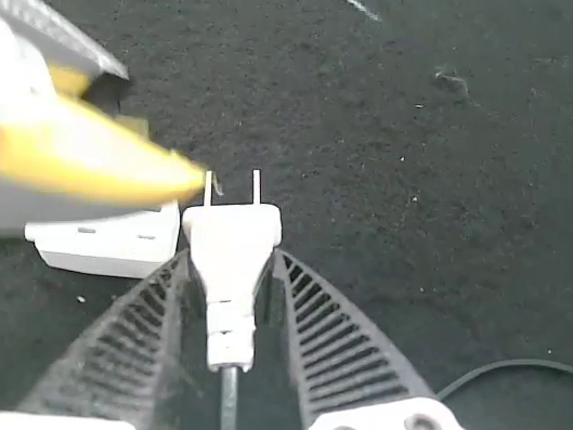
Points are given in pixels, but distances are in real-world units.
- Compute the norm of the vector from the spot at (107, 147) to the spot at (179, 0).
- 0.214 metres
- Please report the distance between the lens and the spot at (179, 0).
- 0.275 metres
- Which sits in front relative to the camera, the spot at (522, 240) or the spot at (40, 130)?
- the spot at (40, 130)
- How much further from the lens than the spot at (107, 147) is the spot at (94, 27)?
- 0.161 metres
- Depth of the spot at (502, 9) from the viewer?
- 0.321 metres
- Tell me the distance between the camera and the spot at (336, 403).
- 0.083 metres
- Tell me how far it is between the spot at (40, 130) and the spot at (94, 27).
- 0.207 metres
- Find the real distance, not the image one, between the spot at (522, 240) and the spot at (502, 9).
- 0.170 metres
